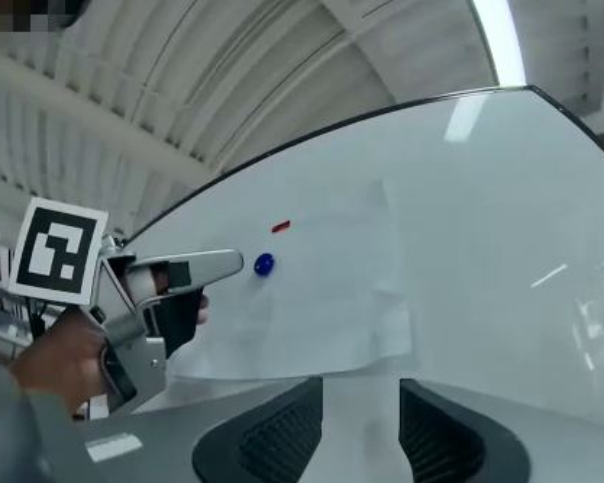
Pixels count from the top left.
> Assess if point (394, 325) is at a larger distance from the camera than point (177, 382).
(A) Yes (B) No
B
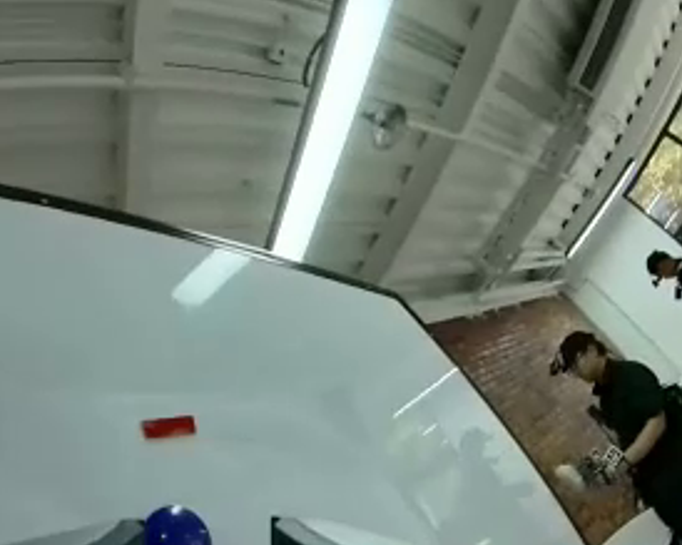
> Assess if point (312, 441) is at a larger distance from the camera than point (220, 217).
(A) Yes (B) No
B
